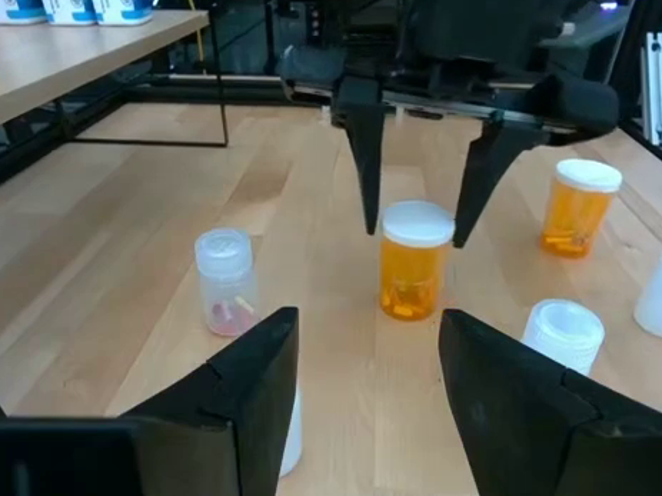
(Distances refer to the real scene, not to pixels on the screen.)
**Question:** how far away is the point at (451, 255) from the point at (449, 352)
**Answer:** Approximately 11.2 in

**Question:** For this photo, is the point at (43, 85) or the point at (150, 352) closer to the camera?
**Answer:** The point at (43, 85)

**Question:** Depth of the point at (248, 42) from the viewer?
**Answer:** Approximately 130.8 in

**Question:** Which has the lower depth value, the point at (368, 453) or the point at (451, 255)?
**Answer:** The point at (368, 453)

